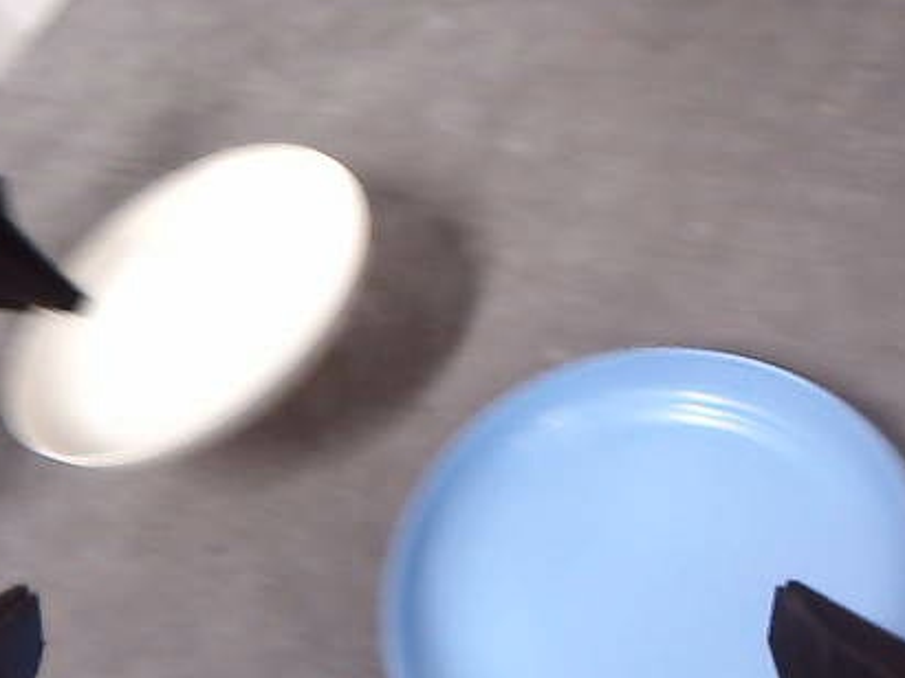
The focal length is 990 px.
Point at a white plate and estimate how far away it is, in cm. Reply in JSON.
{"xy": [219, 280], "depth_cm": 51.7}
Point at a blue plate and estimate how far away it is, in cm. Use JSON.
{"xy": [600, 540], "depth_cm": 40.0}
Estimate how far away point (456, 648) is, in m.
0.395
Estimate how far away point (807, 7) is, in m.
0.511
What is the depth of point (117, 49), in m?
0.774
